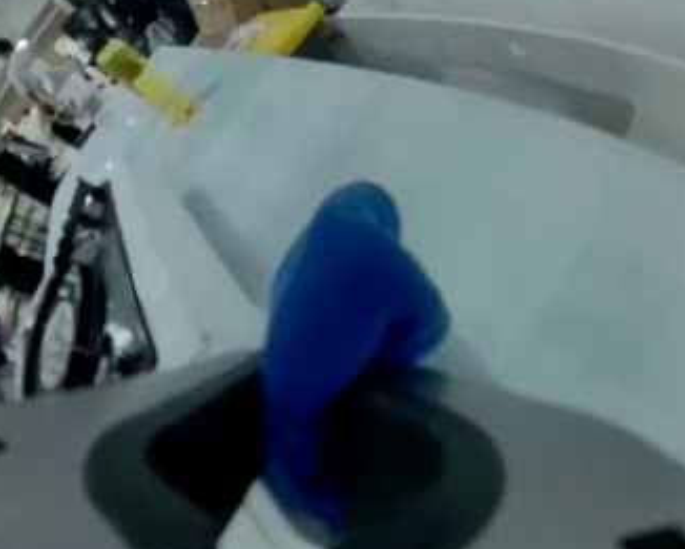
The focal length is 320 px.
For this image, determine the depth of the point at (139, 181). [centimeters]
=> 23 cm.
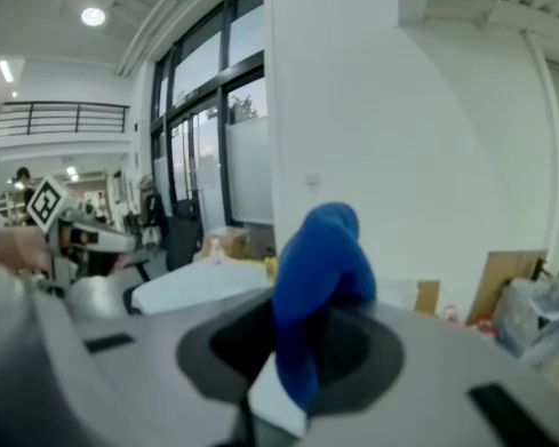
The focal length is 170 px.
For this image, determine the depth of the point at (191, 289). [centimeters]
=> 81 cm.
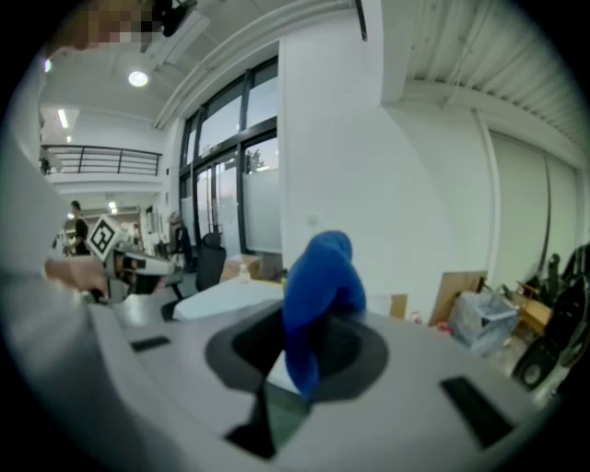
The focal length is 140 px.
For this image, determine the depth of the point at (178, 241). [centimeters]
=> 243 cm.
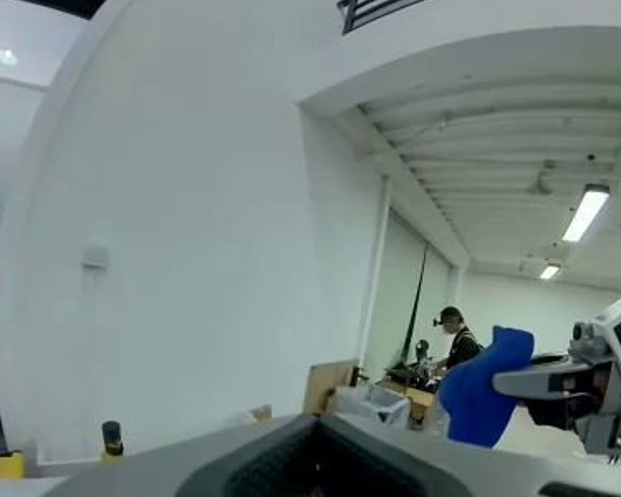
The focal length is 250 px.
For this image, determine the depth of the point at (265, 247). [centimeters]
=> 138 cm.
